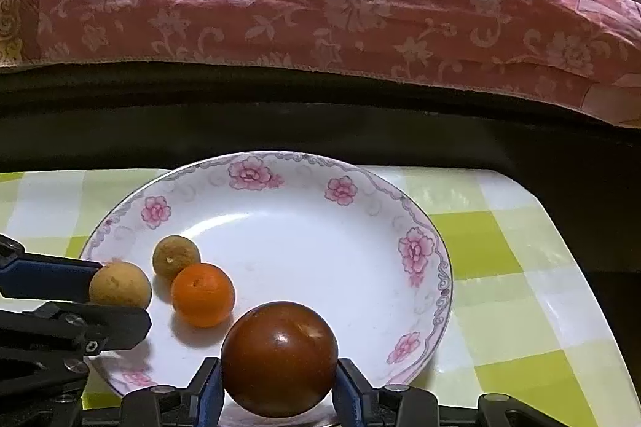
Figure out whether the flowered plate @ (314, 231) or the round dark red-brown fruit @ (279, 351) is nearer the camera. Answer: The round dark red-brown fruit.
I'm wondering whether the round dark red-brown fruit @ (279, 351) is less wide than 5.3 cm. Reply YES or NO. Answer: YES.
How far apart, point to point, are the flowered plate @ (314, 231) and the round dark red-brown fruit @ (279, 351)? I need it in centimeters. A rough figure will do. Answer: Around 13 cm.
